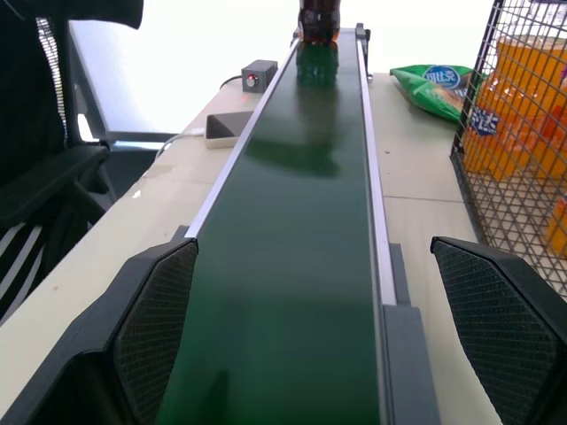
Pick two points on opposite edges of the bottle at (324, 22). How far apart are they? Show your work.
True span ≈ 6.1 cm
Opposite edges: (298, 22), (339, 22)
Span in the image = 339 - 298 = 41 px
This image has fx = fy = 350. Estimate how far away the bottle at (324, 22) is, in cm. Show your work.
Depth = focal length × true span / span in the image = 350 × 6.1 / 41 = 52.1 cm
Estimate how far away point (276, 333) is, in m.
0.12
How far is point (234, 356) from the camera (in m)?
0.12
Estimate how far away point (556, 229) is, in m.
0.23
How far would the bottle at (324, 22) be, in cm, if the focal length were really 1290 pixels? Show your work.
Depth = focal length × true span / span in the image = 1290 × 6.1 / 41 = 191.9 cm
